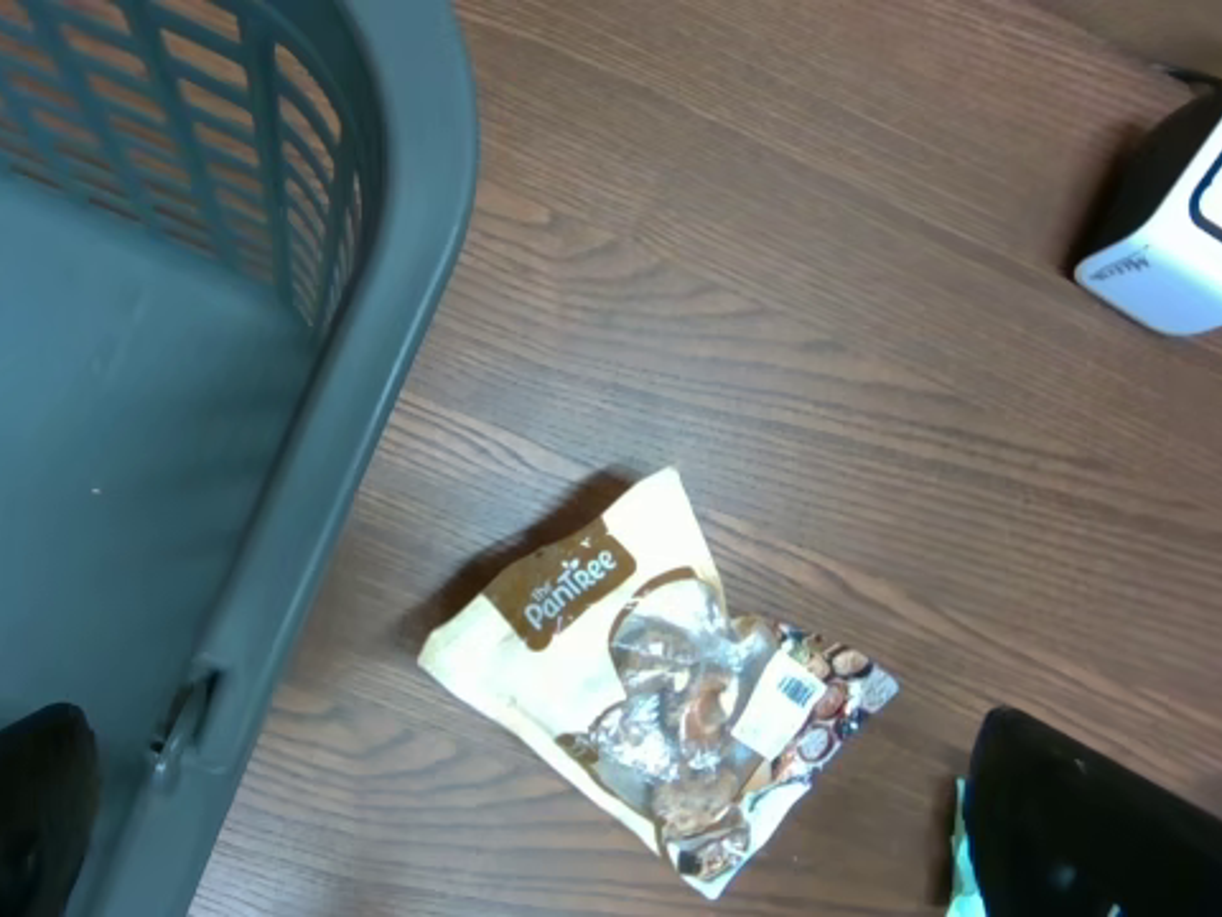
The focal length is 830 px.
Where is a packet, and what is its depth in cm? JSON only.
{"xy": [683, 704], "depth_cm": 41.6}
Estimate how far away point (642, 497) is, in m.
0.428
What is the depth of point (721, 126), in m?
0.473
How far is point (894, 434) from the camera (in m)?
0.478
